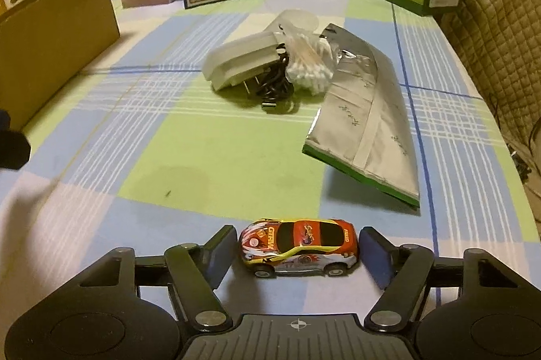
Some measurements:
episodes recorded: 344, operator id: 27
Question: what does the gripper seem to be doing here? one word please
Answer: grasping

Question: I want the one farther from the camera, the table at (139, 132) or the toy car at (299, 254). Use a full sentence.
Answer: Comparing the table at (139, 132) with the toy car at (299, 254), the object at greater depth is the table.

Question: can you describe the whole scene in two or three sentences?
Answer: a black two-fingered gripper is at the bottom of the view with a colorful toy car between its fingertips. the table has a blue, green and white plaid cover, with a silver pouch and a pile of whitish items with a dark cable further back. part of a cardboard-colored box shows at the upper left, and there's a brown quilted surface on the right.

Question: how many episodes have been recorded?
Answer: 344 episodes

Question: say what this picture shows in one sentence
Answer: a black gripper has its fingers on either side of a small red and yellow toy car on a plaid-covered table.

